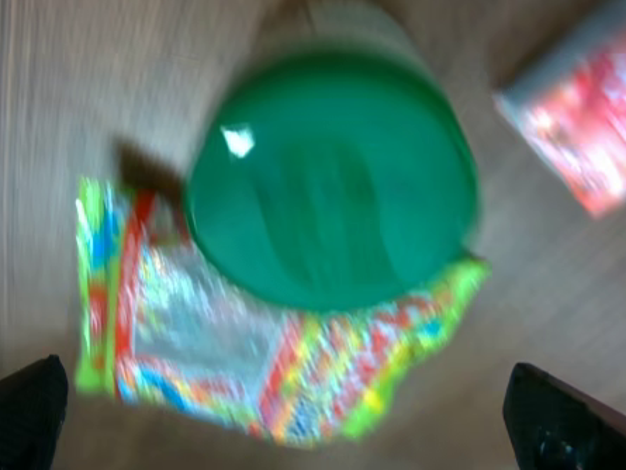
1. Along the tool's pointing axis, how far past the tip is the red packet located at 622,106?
Approx. 2.6 in
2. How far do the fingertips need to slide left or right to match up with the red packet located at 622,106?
4.0 in right
